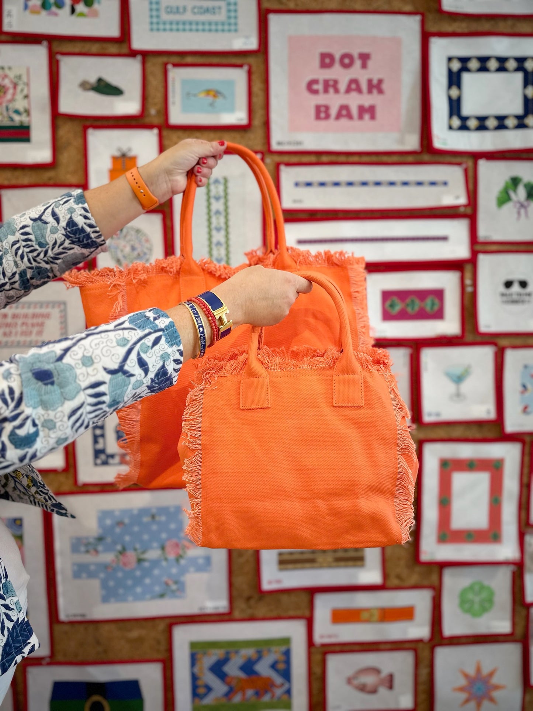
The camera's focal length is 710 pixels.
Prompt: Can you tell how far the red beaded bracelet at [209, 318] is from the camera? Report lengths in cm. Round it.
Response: It's 88 cm away.

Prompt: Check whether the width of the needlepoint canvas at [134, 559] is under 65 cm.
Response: yep

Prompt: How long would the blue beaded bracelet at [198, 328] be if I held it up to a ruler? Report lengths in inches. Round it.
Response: Around 3 in, longest side.

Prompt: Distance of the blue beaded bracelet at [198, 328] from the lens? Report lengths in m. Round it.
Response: About 0.87 m from the camera.

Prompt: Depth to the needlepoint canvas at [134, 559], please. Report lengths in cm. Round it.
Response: Roughly 156 cm.

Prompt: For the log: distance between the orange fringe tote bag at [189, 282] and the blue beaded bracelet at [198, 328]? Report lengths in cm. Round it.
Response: Roughly 17 cm in a straight line.

